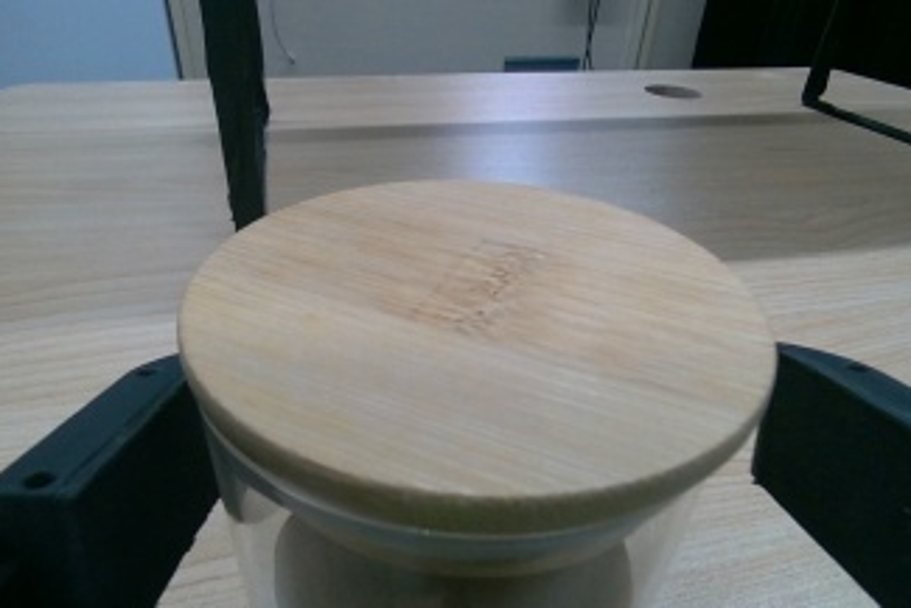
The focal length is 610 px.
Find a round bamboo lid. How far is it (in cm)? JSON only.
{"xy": [477, 334], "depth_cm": 7.3}
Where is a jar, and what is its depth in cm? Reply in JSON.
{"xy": [463, 371], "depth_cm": 6.7}
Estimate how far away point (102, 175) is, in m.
0.37
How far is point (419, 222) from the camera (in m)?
0.10
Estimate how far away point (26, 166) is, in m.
0.38
